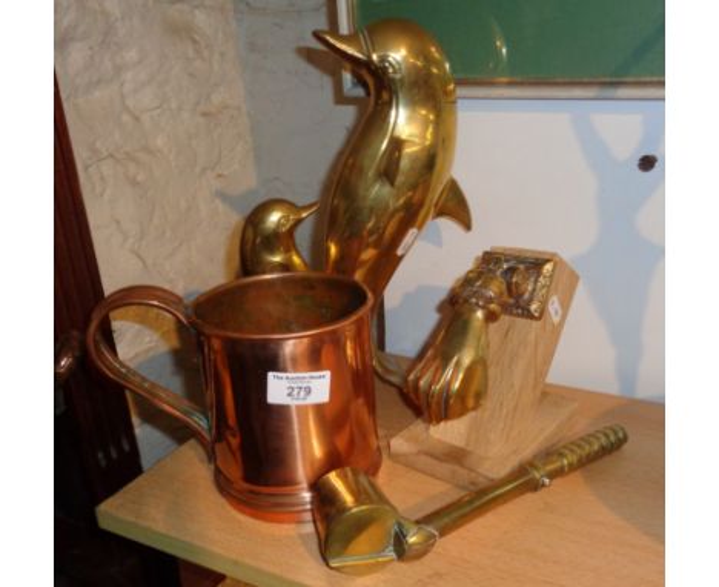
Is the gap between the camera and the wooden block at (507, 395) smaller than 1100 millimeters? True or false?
true

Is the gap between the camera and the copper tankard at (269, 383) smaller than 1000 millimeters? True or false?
true

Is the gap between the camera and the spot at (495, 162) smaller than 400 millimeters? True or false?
false

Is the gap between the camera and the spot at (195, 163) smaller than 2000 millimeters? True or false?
true

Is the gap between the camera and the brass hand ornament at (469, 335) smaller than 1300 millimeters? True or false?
true

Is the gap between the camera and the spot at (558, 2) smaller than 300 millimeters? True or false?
false

